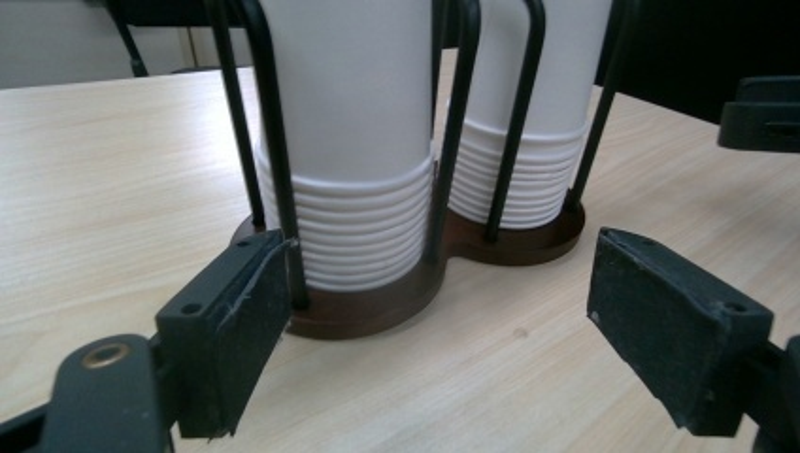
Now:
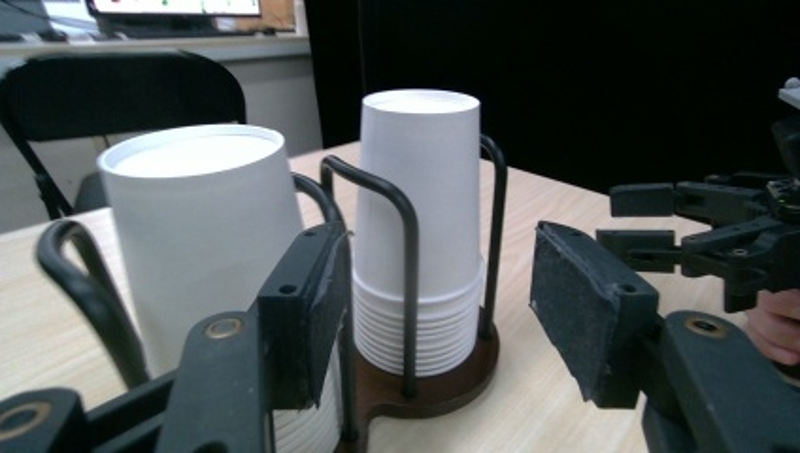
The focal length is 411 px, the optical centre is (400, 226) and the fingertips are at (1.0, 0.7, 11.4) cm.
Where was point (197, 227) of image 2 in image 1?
out of view
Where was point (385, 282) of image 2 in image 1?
[491, 114]
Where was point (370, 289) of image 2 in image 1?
[474, 124]
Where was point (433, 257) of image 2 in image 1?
[547, 89]
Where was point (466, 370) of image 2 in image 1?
[550, 232]
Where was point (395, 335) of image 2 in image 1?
[488, 176]
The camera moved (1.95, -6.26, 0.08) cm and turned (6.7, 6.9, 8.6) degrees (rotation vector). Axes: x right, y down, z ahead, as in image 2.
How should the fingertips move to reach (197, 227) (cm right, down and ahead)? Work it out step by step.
Same point in image 1: out of view, so can't triangulate
Estimated depth ≈ 11.5 cm
Right of the camera = (x − centre x) × depth / focal length = (197 − 400) × 11.5 / 411 = -5.7 cm
Down from the camera = (y − centre y) × depth / focal length = (227 − 226) × 11.5 / 411 = 0.0 cm
Offset = (right, down, depth) − fingertips = (-5.7, 0.0, 11.5) − (1.0, 0.7, 11.4) = (-6.7, -0.7, 0.1) cm
Would the fingertips close on that exact spot? no
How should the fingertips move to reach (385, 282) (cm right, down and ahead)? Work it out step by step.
Same point in image 1: (491, 114)
Lens distortion: small
With the camera's turn undone = (491, 114) rotated by (-6.7, -6.9, -8.6) degrees = (425, 157)
Disparity in y = 157 − 282 = -125 px
Pixels from centre = 157 − 226 = -69 px
Depth = (focal length × move down − pixels from centre × move ahead) / disparity = (411 × (-6.26) − (-69) × 0.08) / (-125) = (-2572.86 − (-5.52)) / (-125) = -2567.34 / (-125) = 20.5 cm
Right of the camera = (x − centre x) × depth / focal length = (385 − 400) × 20.5 / 411 = -0.7 cm
Down from the camera = (y − centre y) × depth / focal length = (282 − 226) × 20.5 / 411 = 2.8 cm
Offset = (right, down, depth) − fingertips = (-0.7, 2.8, 20.5) − (1.0, 0.7, 11.4) = (-1.7, 2.1, 9.1) cm
Would the fingertips close on that exact spot? no
